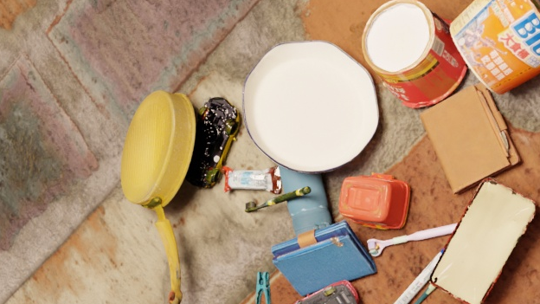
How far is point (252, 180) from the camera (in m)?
1.27
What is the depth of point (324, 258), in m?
1.18
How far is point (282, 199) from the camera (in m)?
1.22
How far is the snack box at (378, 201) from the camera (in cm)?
117.0
